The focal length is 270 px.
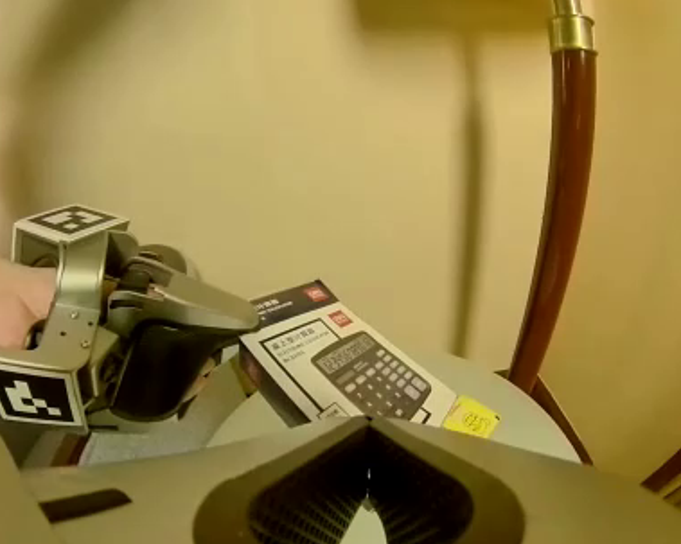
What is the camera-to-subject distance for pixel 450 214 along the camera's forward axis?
0.638m

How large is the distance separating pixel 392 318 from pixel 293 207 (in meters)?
0.427

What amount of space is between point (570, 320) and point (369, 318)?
2.104ft

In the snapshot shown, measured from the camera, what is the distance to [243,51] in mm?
471

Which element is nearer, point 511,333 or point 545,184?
point 545,184

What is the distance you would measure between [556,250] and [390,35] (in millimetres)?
530

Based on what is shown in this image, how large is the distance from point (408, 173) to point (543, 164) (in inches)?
14.41

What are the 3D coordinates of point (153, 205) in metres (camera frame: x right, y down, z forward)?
(-0.486, -0.172, 0.629)

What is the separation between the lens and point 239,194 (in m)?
0.620

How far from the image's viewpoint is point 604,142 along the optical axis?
0.465m

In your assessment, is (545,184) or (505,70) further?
(545,184)

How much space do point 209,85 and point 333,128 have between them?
293 millimetres

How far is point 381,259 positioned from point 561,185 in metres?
0.450

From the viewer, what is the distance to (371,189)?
0.614m

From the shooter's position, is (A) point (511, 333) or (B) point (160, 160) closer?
(B) point (160, 160)

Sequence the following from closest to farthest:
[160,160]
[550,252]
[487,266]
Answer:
[550,252], [160,160], [487,266]

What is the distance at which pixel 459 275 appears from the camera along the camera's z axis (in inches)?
28.32

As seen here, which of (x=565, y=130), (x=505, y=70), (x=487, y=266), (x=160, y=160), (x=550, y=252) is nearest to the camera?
(x=565, y=130)

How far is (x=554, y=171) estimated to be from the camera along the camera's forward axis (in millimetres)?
318

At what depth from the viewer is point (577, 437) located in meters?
0.585

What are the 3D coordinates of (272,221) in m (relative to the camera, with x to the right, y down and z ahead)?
(-0.168, -0.123, 0.652)

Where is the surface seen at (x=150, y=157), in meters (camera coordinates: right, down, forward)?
(-0.468, -0.279, 0.571)

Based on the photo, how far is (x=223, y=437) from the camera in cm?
33.9
